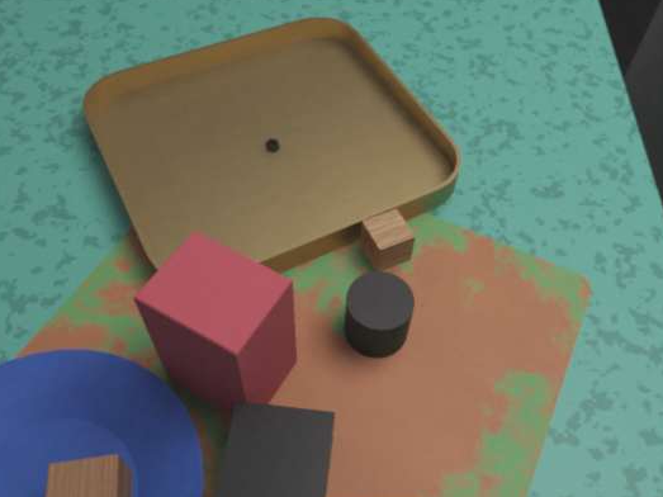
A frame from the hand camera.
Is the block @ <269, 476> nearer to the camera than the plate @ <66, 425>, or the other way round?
the block
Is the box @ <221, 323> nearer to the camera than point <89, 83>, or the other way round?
the box @ <221, 323>
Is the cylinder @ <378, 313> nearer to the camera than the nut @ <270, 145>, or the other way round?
the cylinder
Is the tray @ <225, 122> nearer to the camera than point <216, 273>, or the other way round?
point <216, 273>
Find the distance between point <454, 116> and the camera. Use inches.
21 inches
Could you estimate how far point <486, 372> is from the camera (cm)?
40 centimetres
